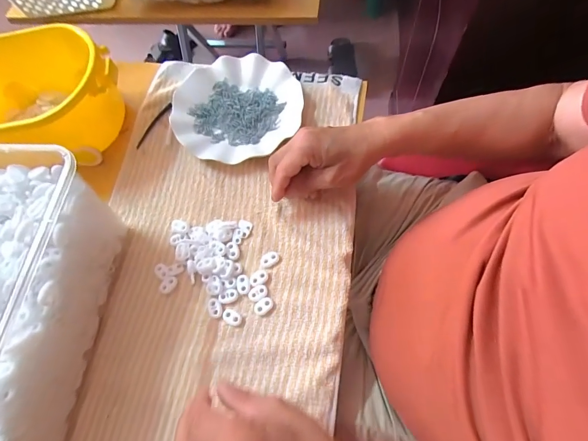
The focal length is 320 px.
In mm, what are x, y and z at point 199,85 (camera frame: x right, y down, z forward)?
(-139, -199, 478)

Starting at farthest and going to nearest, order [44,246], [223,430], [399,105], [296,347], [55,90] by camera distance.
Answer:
[399,105], [55,90], [296,347], [44,246], [223,430]

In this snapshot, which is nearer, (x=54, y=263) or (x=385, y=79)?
(x=54, y=263)

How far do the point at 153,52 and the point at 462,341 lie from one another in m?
1.372

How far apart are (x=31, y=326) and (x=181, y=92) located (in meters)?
0.339

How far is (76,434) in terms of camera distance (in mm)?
327

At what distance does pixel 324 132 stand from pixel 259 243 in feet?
0.499

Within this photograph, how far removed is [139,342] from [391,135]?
364mm

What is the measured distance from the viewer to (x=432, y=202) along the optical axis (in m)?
0.449

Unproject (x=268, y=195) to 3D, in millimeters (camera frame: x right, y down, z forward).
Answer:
(-34, -33, 421)

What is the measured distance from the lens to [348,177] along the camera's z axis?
14.48 inches

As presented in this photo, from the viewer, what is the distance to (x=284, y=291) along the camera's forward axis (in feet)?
1.218

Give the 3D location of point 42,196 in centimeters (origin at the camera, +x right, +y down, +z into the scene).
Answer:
(-23.2, -2.2, 29.9)

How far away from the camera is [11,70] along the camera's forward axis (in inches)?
18.00

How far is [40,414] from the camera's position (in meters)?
0.292

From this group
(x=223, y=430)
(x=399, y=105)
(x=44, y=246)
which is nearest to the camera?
(x=223, y=430)

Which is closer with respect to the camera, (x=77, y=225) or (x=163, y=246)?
(x=77, y=225)

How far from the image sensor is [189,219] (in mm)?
415

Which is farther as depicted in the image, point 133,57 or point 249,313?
point 133,57

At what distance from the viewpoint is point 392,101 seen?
3.135 ft

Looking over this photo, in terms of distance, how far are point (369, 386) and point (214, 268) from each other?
0.223 m

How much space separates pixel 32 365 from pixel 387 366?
32.1 cm

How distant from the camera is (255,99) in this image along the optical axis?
0.472m
